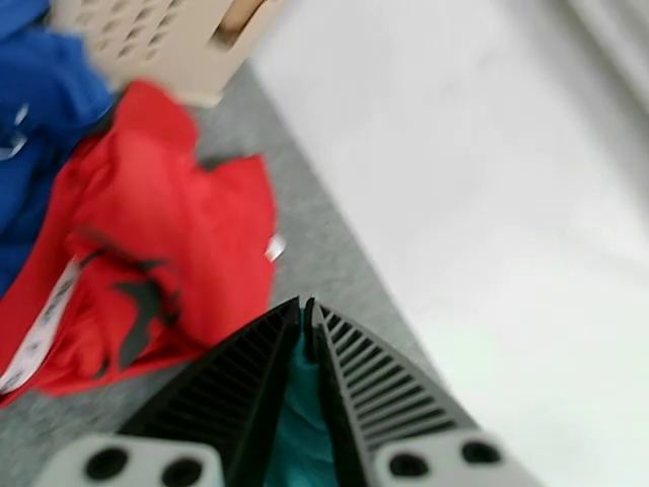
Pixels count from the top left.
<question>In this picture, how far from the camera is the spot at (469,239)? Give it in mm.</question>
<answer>381 mm</answer>
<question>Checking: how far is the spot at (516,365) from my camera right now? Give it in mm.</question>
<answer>386 mm</answer>
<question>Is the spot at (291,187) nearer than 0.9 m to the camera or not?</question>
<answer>Yes</answer>
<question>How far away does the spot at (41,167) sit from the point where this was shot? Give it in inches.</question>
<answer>9.0 in</answer>
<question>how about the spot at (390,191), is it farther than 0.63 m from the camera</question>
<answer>No</answer>
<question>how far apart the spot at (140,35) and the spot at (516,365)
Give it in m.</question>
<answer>0.369 m</answer>
